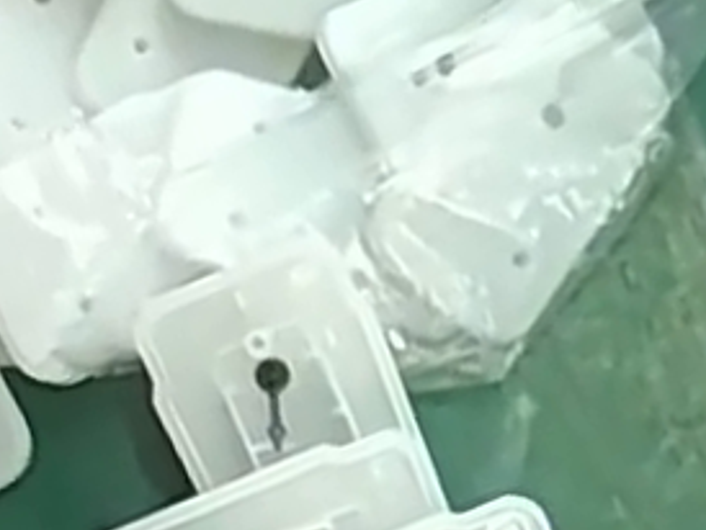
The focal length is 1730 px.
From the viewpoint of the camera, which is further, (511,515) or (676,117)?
(676,117)

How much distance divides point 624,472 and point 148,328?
100mm

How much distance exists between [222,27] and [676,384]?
11.8 centimetres

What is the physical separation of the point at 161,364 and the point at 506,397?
72 millimetres

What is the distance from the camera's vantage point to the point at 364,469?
330 mm

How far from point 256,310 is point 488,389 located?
0.052 m

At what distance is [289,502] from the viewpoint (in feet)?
1.073

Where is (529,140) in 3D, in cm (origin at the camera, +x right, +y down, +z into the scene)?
(3.5, -2.5, 35.2)

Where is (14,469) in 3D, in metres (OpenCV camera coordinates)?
(-0.068, 0.041, 0.342)

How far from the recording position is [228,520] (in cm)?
32.6

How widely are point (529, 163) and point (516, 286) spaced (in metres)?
0.025

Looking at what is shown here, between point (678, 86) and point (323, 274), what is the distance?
0.083m

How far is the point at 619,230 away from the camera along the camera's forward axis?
0.364 meters

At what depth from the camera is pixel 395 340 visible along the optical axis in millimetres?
345

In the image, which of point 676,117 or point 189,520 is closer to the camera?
point 189,520

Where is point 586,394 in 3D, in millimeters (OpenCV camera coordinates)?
(47, 26, 355)

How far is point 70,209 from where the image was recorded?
0.305m

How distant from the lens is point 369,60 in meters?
0.357

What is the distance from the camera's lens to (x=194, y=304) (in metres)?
0.336

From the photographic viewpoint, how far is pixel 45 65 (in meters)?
0.352
